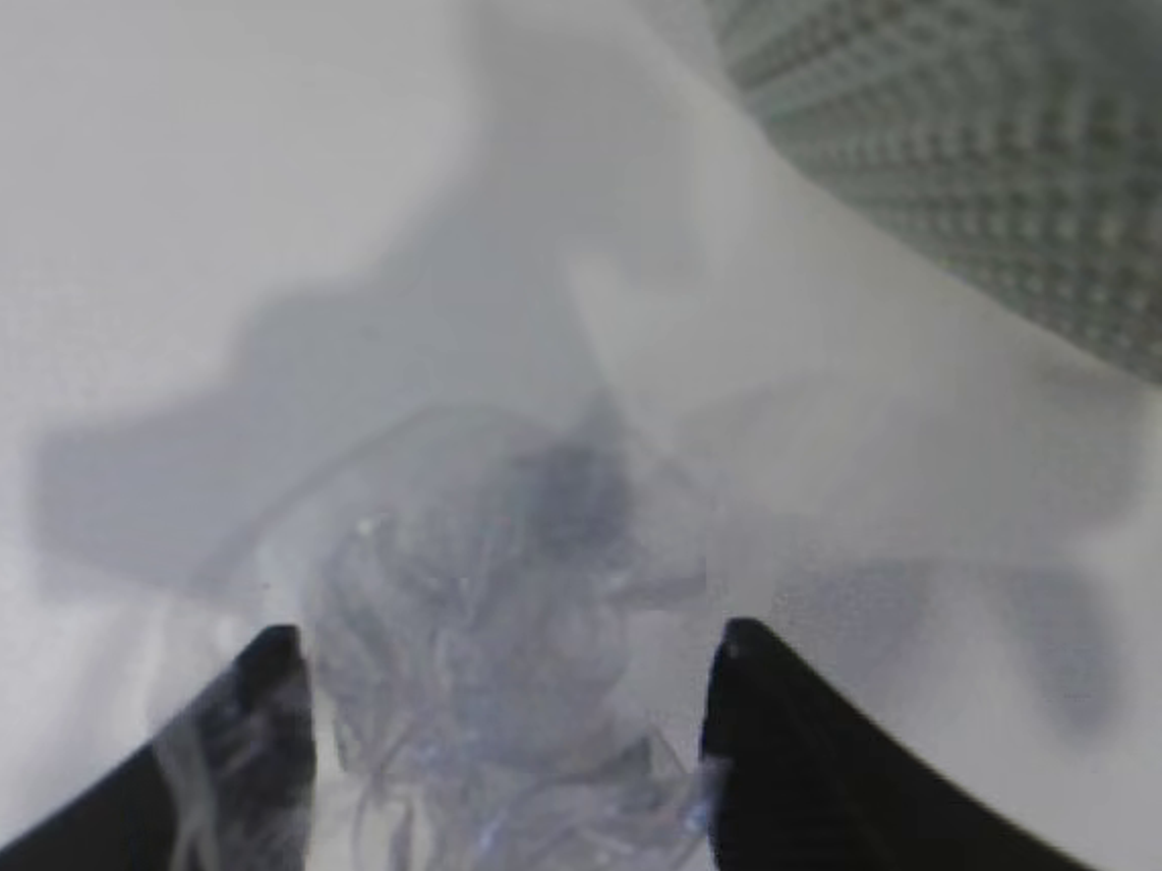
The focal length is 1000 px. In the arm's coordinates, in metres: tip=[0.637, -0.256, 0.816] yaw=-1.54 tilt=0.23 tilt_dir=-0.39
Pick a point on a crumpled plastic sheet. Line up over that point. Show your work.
Crumpled plastic sheet: at (501, 707)
Going straight down, the gripper lands at: (499, 629)
Offset right in the image ≈ 0.000 m
Offset up in the image ≈ -0.009 m
Image right, in the arm's axes = (cos(yaw), sin(yaw)) = (cos(-1.54), sin(-1.54)) = (0.031, -1.000)
Image up, in the arm's axes = (-sin(yaw), cos(yaw)) = (1.000, 0.031)
Move = offset right × image right + offset up × image up = 0.000 × (0.031, -1.000) + (-0.009) × (1.000, 0.031) = (-0.009, 0.000) m
Target = tip + move = (0.637, -0.256) + (-0.009, 0.000) = (0.628, -0.256) m
Distance to move = √((-0.009)² + 0.000²) = 0.009 m
Lined up to begin with (within 0.02 m)? 0.009 < 0.02, so yes
